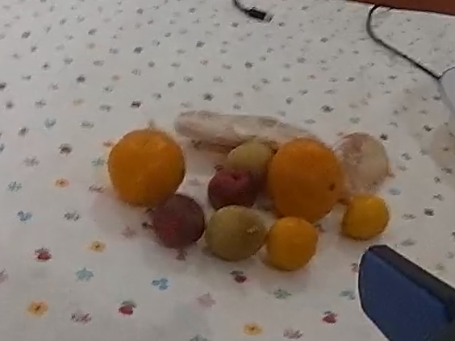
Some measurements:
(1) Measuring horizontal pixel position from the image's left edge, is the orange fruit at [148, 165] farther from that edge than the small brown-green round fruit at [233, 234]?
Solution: no
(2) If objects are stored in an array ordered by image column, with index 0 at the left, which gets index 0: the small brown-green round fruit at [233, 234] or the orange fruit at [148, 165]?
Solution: the orange fruit
